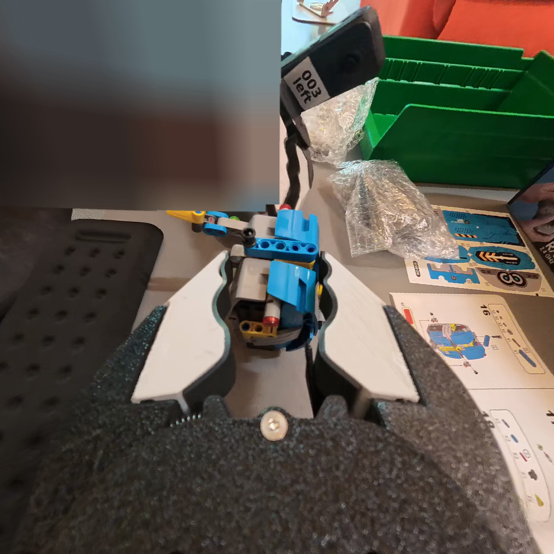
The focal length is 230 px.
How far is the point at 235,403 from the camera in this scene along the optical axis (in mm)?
191

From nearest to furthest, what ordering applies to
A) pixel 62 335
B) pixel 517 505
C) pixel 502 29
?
pixel 517 505 → pixel 62 335 → pixel 502 29

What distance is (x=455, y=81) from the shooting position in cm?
39.3

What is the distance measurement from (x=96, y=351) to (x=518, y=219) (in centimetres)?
50.9

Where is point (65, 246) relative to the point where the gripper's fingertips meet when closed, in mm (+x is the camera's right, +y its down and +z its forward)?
(-205, -14, 75)

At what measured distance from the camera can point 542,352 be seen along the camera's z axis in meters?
0.230

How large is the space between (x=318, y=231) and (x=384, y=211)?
14.7 cm

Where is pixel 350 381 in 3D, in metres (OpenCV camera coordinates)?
(0.020, 0.029, 0.065)

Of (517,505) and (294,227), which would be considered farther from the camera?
(294,227)

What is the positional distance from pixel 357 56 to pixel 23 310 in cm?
34.7

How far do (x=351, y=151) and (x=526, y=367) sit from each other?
343mm

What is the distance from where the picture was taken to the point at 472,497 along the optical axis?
0.045m

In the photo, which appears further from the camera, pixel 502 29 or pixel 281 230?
pixel 502 29

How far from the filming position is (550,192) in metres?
0.279

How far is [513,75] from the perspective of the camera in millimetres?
384

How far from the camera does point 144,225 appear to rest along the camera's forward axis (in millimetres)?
249

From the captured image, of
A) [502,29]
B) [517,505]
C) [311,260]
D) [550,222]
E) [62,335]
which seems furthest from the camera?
[502,29]

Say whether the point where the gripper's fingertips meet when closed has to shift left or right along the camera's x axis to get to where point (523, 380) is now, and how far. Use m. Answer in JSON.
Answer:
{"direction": "right", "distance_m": 0.220}

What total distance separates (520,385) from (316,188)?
0.971 feet

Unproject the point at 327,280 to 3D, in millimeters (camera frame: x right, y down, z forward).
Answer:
(23, 2, 105)

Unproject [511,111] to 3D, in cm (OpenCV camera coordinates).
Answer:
(40.3, -28.5, 40.0)

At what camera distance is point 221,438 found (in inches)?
1.94

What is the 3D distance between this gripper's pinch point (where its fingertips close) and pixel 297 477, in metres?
0.121

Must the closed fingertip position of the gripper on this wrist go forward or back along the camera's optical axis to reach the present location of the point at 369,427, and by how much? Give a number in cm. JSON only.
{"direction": "back", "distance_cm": 10.1}

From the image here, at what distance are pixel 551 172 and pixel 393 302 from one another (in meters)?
0.256

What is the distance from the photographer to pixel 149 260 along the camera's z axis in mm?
239
